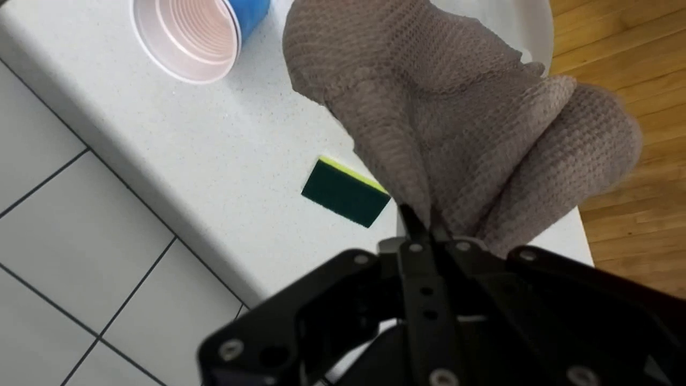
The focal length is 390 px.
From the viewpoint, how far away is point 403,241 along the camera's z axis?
13.2 centimetres

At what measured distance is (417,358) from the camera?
7.4cm

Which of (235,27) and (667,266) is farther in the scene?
(667,266)

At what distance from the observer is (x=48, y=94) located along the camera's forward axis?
566 millimetres

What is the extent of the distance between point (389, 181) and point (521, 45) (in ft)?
0.98

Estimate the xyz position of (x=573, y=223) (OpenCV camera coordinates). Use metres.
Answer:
(0.289, 0.045, 0.500)

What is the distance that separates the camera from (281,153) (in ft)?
1.77

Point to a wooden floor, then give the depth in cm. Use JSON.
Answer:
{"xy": [632, 230], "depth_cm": 152.1}

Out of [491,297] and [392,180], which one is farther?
[392,180]

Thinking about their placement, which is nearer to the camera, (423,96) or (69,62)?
(423,96)

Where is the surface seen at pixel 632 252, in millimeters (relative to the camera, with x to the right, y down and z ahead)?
(1158, 260, 1584)

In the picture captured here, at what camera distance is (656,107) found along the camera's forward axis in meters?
1.22

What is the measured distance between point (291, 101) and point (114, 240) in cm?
37.3

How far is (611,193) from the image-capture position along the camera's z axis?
4.730ft

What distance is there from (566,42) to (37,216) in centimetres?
132.5

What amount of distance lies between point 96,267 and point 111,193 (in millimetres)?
119

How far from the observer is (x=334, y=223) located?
0.60 metres

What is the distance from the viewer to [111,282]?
0.59m
